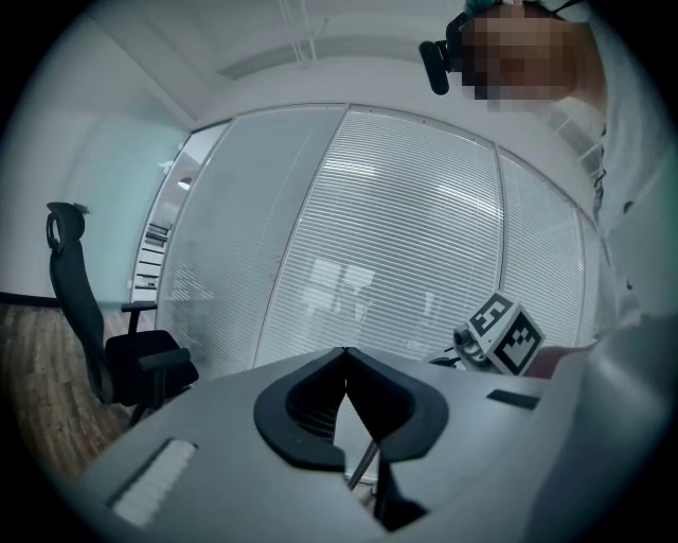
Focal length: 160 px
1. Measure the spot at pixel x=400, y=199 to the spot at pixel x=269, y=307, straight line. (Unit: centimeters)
86.2 cm.
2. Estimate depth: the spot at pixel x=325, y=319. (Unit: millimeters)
717 mm.
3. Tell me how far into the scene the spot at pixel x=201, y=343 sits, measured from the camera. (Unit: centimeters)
80.5 cm.
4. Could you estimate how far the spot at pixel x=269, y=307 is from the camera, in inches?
30.0 in.
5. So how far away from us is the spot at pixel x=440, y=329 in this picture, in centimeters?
64.2 cm.
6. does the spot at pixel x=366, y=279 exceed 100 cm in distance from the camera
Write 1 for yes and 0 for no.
0
